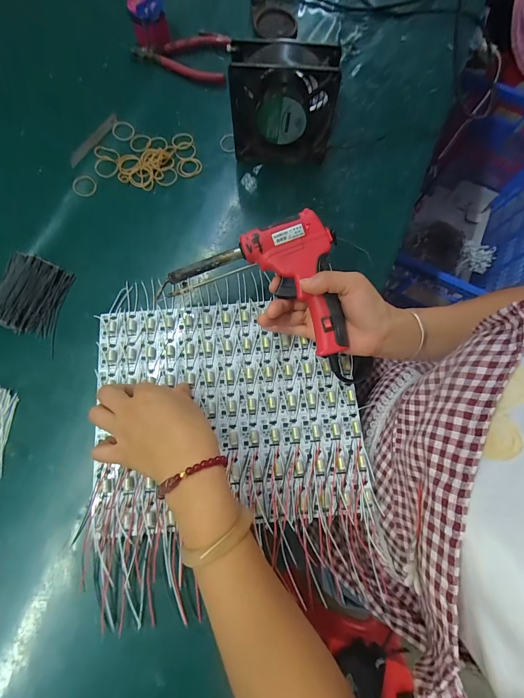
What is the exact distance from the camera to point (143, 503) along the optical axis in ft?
1.051

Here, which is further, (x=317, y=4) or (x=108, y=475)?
(x=317, y=4)

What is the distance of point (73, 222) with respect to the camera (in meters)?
0.394

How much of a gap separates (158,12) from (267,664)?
0.734 meters

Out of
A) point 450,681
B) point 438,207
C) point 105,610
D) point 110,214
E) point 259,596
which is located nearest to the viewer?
point 450,681

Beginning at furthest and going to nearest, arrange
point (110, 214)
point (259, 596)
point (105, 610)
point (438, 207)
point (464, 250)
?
point (438, 207) → point (464, 250) → point (110, 214) → point (105, 610) → point (259, 596)

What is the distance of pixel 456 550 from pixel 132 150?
1.830 feet

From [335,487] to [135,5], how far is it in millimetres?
675

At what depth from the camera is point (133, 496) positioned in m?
0.323

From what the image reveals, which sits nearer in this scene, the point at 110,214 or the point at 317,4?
the point at 110,214

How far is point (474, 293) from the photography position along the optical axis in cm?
72.3

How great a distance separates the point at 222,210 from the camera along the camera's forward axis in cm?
41.8

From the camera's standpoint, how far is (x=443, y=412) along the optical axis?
23.5 cm

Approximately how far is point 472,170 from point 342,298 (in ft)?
3.491

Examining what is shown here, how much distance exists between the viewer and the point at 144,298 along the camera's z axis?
38.0 centimetres

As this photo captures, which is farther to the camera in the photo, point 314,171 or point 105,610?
point 314,171

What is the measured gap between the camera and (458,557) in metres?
0.187

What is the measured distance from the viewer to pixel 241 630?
0.221 meters

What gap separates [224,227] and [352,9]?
1.392 ft

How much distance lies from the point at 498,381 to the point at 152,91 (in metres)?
0.583

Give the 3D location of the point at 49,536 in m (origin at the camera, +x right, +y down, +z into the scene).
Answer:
(-0.216, 0.190, 0.314)

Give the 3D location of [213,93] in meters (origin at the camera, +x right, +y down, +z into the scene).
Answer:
(-0.070, -0.375, 0.454)

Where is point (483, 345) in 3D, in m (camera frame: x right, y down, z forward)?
(0.168, -0.002, 0.235)
